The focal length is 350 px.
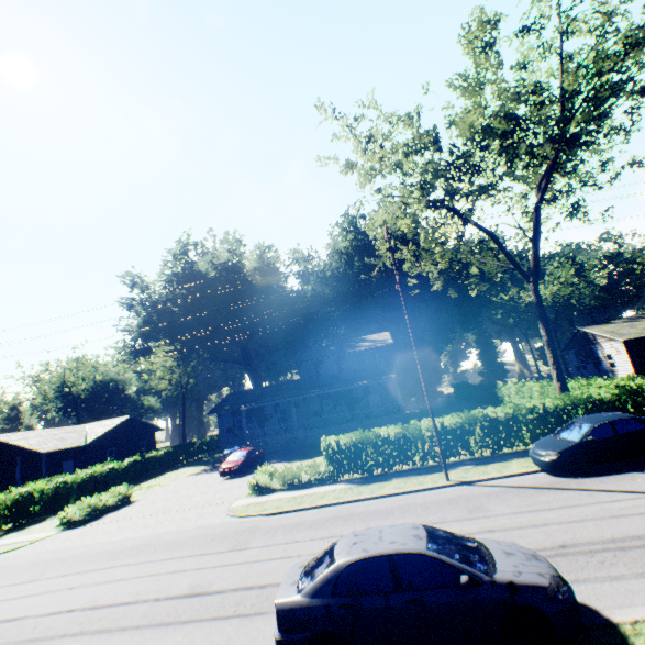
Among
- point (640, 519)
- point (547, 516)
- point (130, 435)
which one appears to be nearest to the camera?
point (640, 519)

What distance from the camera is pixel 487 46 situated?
1602 centimetres

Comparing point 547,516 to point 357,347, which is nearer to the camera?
point 547,516

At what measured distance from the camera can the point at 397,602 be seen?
5.63 meters

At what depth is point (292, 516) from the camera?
1447 centimetres

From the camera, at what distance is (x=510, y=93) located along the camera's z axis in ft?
45.9

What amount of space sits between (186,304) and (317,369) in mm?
24695

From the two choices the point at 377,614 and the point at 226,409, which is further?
the point at 226,409

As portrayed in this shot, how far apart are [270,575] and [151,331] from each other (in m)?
56.8

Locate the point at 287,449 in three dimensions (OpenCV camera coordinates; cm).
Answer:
(-361, 1330, 3725)

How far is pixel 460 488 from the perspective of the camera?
541 inches

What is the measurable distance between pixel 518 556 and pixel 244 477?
22.8 metres

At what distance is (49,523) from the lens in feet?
76.0

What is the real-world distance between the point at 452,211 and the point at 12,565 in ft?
92.0

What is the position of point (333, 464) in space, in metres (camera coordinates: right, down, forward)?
(0.60, 7.38, 18.53)

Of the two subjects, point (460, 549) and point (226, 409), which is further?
point (226, 409)

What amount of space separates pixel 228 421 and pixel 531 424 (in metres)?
31.2

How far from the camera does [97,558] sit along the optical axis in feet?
46.3

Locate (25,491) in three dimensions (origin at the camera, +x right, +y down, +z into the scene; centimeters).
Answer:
(-2064, 1178, 2547)

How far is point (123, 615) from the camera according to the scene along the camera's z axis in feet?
30.3

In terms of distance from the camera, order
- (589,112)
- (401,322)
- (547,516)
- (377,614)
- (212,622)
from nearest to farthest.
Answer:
(377,614), (212,622), (547,516), (589,112), (401,322)

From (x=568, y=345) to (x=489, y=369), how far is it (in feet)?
107

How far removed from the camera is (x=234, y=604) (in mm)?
8625
